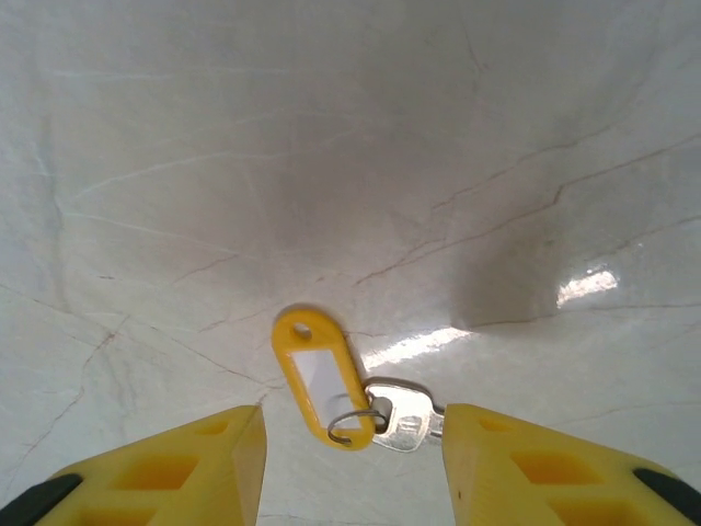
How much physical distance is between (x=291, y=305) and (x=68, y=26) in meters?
0.083

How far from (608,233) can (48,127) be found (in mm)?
135

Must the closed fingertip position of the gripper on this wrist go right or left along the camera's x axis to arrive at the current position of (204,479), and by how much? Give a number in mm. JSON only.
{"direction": "left", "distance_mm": 22}

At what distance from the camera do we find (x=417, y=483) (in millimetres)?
137

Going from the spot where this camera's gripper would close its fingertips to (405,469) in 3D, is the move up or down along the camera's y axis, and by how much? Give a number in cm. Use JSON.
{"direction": "down", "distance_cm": 3.0}

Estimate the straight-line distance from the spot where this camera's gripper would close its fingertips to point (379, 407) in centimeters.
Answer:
3.4

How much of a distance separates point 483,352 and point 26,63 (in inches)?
5.19

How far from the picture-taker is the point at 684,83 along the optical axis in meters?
0.073

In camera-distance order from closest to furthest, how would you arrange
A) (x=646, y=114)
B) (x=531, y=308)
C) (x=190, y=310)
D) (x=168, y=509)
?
(x=168, y=509) < (x=646, y=114) < (x=531, y=308) < (x=190, y=310)

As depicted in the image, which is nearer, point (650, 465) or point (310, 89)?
point (650, 465)

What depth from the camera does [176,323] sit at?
0.131 meters

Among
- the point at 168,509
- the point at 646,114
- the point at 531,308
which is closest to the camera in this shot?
the point at 168,509

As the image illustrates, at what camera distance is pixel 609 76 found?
7.5cm

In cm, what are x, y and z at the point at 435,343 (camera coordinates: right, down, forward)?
(2.3, 2.0, 11.0)

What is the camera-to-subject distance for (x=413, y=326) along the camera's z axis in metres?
0.109

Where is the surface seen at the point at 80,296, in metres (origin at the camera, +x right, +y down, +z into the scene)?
(-0.084, 0.010, 0.136)

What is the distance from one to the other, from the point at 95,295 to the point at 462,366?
0.112 metres

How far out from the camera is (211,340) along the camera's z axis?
0.427 ft

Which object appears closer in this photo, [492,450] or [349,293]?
[492,450]

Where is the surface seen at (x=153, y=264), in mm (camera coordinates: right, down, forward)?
(-54, 0, 122)

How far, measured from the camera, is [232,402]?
0.463 feet

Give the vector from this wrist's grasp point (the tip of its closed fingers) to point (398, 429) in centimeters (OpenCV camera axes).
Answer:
(1.4, 1.4, 3.5)

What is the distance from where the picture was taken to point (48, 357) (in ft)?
0.508

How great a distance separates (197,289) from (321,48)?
0.238 feet

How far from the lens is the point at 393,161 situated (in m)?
0.091

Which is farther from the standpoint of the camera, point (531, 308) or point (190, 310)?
point (190, 310)

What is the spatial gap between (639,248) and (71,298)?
15.7cm
